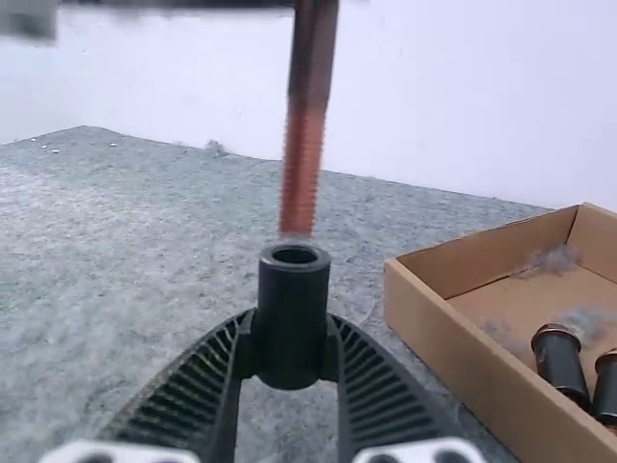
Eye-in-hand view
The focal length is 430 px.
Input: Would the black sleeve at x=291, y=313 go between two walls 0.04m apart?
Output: yes
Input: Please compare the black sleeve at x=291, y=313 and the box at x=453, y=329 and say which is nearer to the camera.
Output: black sleeve
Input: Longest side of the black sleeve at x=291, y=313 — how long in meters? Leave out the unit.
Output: 0.041
